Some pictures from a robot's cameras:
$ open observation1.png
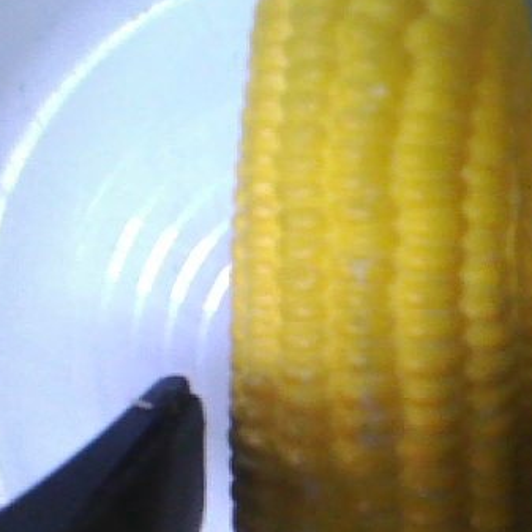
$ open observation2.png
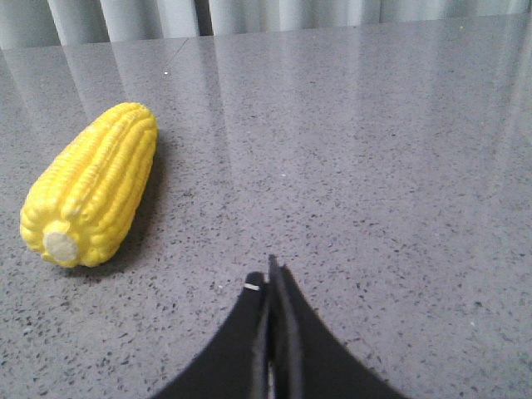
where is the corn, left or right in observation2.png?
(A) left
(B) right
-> (A) left
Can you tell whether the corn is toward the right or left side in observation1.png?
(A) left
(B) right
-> (B) right
